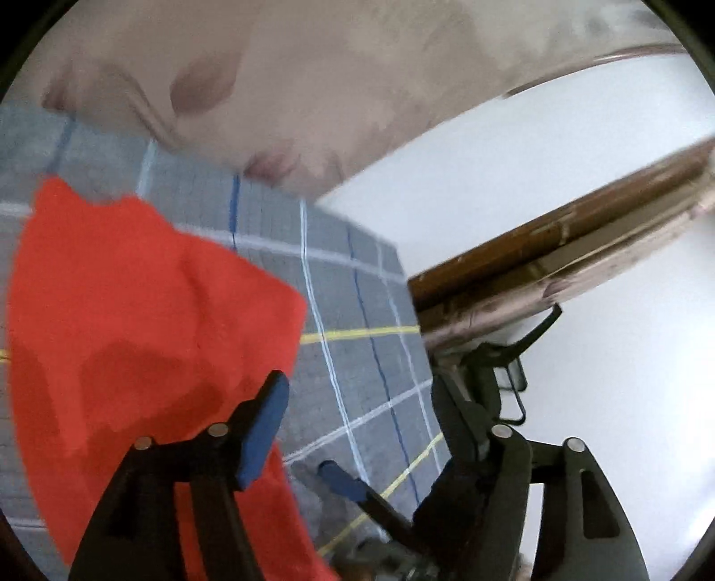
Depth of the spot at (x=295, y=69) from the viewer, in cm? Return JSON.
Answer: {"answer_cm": 16.2}
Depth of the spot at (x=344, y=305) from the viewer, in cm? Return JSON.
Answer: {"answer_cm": 37.0}
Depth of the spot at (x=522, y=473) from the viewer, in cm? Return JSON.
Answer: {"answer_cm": 5.6}
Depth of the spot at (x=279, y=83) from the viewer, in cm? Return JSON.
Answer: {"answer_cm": 17.2}
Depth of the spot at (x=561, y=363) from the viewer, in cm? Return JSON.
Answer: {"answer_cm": 123.1}
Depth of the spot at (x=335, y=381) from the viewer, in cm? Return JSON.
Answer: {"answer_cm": 30.2}
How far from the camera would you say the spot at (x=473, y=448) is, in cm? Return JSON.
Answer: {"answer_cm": 7.4}
